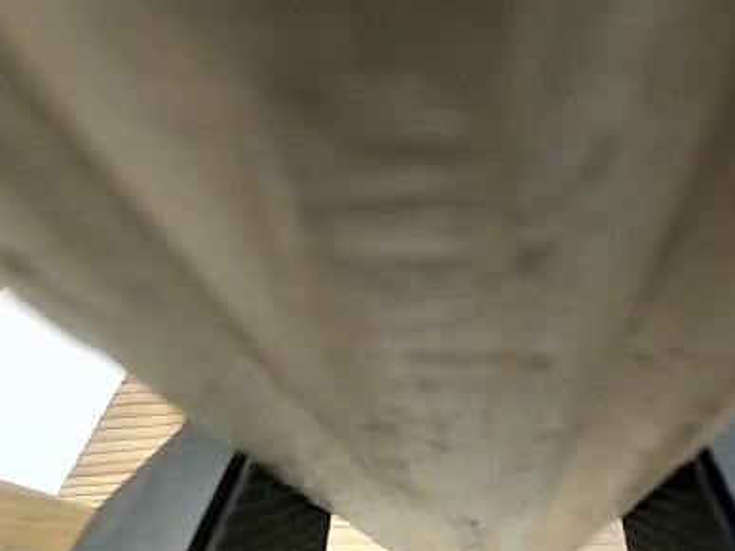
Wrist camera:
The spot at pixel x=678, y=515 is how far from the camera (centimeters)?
6.1 centimeters
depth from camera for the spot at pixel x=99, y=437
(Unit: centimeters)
24.2 centimeters
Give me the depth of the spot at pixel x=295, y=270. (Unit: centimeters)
4.5 centimeters
